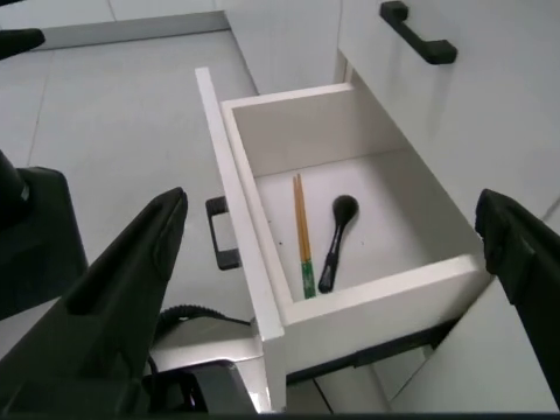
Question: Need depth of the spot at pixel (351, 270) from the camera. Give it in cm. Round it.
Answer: Close to 48 centimeters.

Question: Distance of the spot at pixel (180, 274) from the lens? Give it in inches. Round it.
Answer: It's about 37 inches away.

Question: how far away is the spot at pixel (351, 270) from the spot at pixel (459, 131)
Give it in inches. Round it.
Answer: I get 9 inches.

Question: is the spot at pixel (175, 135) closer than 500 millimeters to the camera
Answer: no

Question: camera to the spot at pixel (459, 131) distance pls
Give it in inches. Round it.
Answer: Approximately 12 inches.

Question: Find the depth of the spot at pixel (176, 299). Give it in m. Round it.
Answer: Estimated at 0.90 meters.

